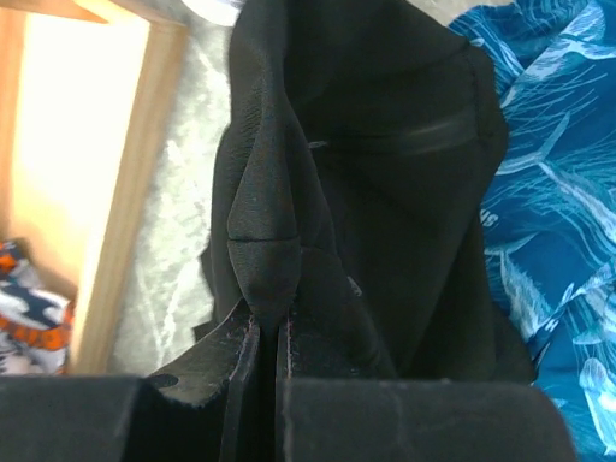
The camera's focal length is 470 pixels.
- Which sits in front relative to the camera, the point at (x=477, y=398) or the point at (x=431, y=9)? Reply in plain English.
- Should be the point at (x=477, y=398).
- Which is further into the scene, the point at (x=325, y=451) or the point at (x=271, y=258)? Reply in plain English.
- The point at (x=271, y=258), I'd say.
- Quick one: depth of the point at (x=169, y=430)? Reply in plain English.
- Roughly 4.0 cm.
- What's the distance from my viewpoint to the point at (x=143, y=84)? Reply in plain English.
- Maybe 40.5 cm.
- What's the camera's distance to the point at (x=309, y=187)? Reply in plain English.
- Around 13.8 cm.
